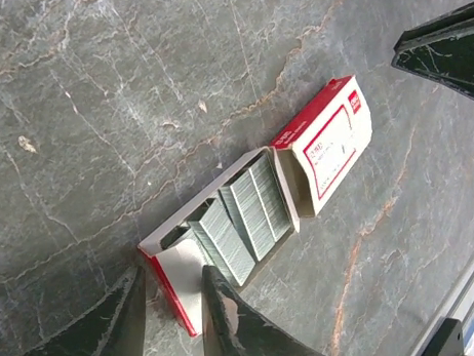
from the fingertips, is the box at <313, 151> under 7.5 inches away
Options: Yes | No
Yes

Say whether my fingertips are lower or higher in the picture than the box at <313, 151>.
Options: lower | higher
lower

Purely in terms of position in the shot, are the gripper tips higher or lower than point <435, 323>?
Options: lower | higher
higher

